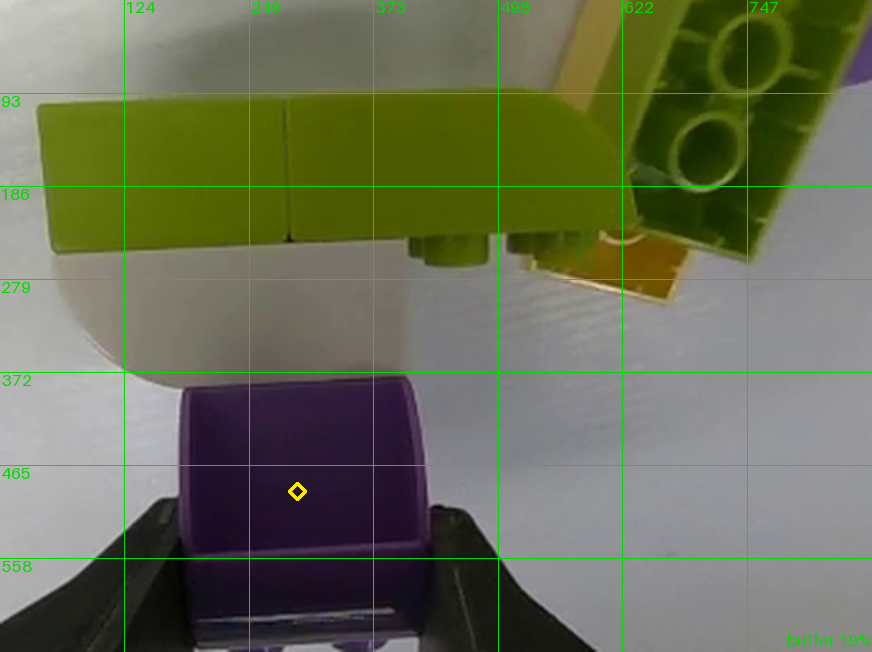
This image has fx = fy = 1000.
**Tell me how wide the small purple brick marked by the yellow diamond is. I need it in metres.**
0.034

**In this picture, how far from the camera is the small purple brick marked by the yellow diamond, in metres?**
0.138

